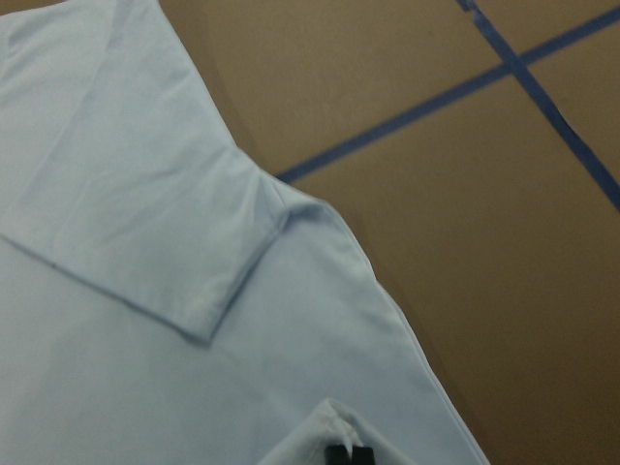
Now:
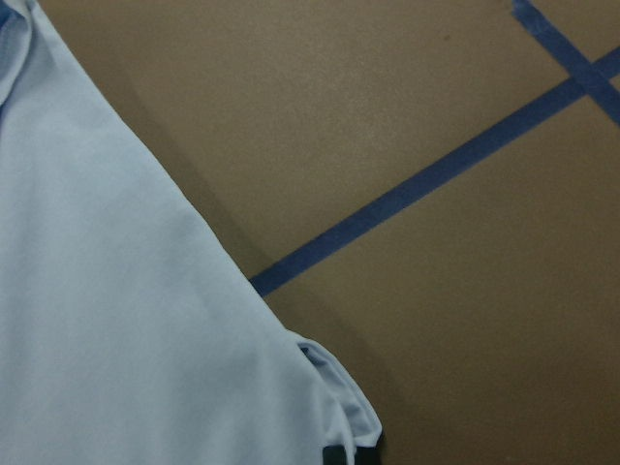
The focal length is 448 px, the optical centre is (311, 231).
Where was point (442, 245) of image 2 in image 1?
[412, 155]
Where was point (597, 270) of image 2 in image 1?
[502, 175]
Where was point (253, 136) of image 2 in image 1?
[298, 82]
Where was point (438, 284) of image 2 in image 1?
[407, 177]
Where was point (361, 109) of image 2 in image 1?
[371, 72]
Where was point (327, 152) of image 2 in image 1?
[346, 96]
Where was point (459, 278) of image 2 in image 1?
[420, 175]
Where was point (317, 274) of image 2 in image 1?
[332, 168]
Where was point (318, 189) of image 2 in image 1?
[338, 117]
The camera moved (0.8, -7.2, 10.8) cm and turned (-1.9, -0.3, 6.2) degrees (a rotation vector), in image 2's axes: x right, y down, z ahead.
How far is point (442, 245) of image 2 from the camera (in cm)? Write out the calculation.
In image 1: (412, 155)
Lens distortion: small
With the camera's turn undone = (412, 155) rotated by (1.9, 0.3, -6.2) degrees = (405, 129)
Parallax in y = 129 − 245 = -116 px
Pixels from centre = 129 − 231 = -102 px
Depth = (focal length × move down − pixels from centre × move ahead) ÷ parallax = (448 × (-7.2) − (-102) × 10.8) ÷ (-116) = (-3225.6 − (-1101.6)) ÷ (-116) = -2124 ÷ (-116) = 18.3 cm
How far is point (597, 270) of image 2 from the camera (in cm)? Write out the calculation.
In image 1: (502, 175)
Lens distortion: small
With the camera's turn undone = (502, 175) rotated by (1.9, 0.3, -6.2) degrees = (498, 139)
Parallax in y = 139 − 270 = -131 px
Pixels from centre = 139 − 231 = -92 px
Depth = (focal length × move down − pixels from centre × move ahead) ÷ parallax = (448 × (-7.2) − (-92) × 10.8) ÷ (-131) = (-3225.6 − (-993.6)) ÷ (-131) = -2232 ÷ (-131) = 17.0 cm
